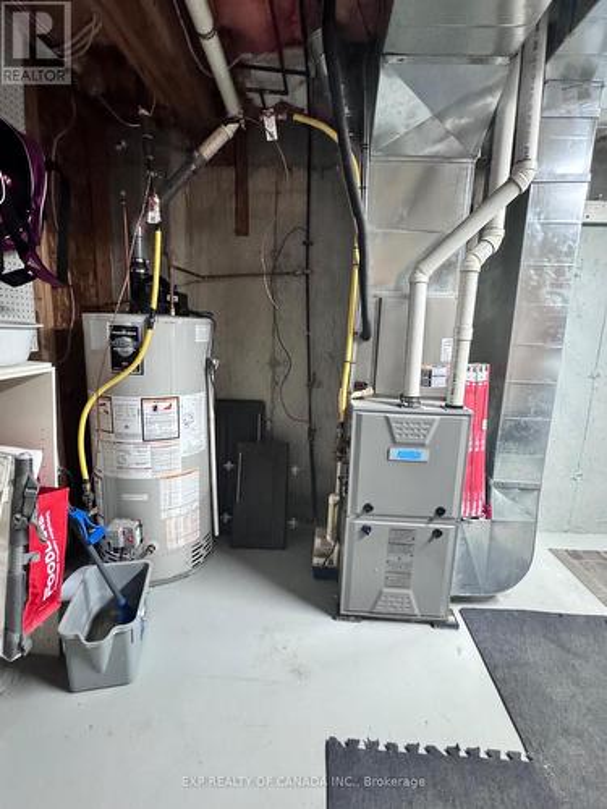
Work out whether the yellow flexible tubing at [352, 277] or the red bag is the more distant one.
the yellow flexible tubing

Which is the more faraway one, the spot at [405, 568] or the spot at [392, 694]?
the spot at [405, 568]

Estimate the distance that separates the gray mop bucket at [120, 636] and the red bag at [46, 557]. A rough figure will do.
approximately 0.3 m

